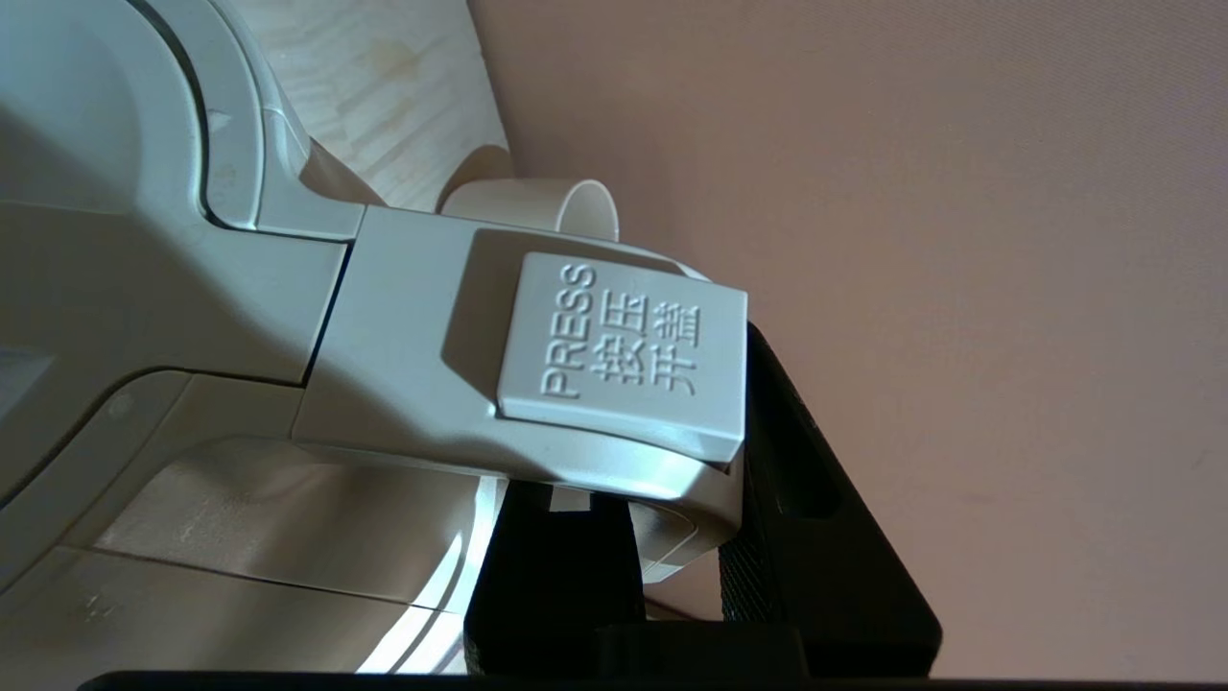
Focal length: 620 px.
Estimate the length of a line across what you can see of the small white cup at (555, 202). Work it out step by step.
Actual size: about 10.3 cm
Edge pixels: (458, 188), (616, 212)
Size in pixels = sqrt((616 - 458)^2 + (212 - 188)^2) = 160 px
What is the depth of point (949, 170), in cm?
33.5
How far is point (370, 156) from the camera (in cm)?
35.2
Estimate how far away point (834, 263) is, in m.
0.404
